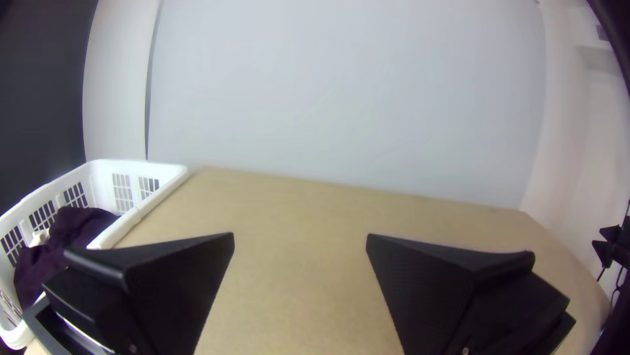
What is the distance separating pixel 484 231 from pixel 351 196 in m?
0.361

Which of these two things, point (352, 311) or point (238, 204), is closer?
point (352, 311)

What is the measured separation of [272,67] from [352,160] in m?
0.396

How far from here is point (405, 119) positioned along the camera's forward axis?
0.664m

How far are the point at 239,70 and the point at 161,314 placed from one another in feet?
2.402

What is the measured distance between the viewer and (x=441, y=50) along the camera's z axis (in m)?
0.556

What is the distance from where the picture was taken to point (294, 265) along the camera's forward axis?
0.904ft

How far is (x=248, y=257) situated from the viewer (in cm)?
27.7

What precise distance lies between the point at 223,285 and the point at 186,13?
0.851 metres

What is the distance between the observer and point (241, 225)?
339 mm

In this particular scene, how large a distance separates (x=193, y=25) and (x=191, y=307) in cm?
85.3

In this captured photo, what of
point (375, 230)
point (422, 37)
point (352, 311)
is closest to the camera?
point (352, 311)

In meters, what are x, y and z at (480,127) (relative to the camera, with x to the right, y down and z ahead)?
(0.688, -0.207, 0.638)

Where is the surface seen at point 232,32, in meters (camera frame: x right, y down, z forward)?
(-0.215, -0.484, 0.598)

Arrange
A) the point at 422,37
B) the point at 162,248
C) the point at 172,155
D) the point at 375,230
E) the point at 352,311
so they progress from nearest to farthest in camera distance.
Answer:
the point at 162,248 < the point at 352,311 < the point at 375,230 < the point at 422,37 < the point at 172,155

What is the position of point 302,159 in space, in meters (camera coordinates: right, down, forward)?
(0.013, -0.074, 0.744)

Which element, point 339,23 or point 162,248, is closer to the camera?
point 162,248

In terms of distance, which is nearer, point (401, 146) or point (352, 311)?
point (352, 311)

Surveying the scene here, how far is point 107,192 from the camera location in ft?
1.688

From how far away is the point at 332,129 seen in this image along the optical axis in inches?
27.50

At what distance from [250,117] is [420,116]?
0.566m

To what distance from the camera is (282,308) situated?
0.209m

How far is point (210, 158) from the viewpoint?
76.7cm
